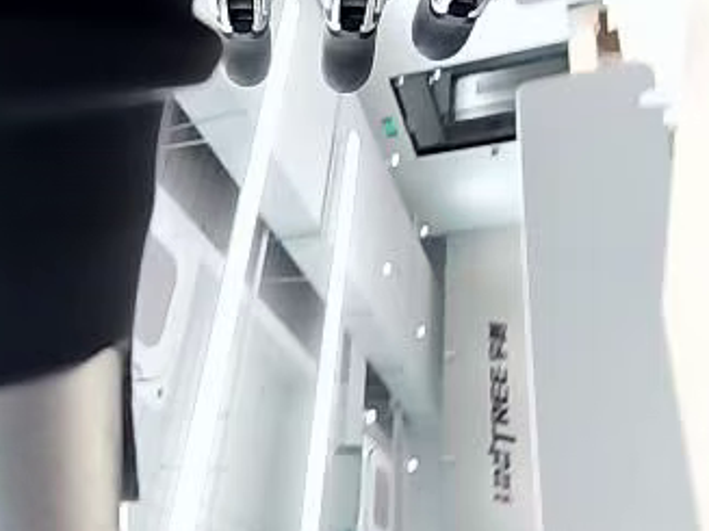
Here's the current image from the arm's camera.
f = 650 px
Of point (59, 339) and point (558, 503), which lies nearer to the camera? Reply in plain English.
From the camera's viewpoint, the closer of point (59, 339) and point (558, 503) is point (59, 339).
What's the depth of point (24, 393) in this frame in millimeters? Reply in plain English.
The range from the camera to point (24, 393) is 56 millimeters.
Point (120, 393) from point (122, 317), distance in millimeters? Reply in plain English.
In the real scene, point (120, 393) and point (122, 317) are separated by 8 millimeters, point to point.
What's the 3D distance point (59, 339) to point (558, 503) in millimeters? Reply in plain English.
Measured in 3D, the distance from point (59, 339) to point (558, 503) is 1218 millimeters.
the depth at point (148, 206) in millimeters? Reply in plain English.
Judging by eye, point (148, 206) is 65 millimeters from the camera.
